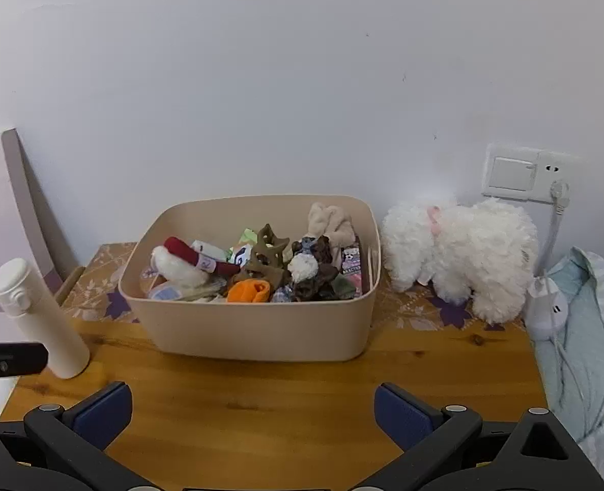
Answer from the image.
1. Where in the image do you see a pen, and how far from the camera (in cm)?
This image doesn't seem to have a pen in it.
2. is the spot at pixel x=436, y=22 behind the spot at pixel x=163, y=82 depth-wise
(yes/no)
no
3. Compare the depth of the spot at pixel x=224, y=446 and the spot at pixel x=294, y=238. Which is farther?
the spot at pixel x=294, y=238
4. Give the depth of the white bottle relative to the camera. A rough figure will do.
around 35 centimetres
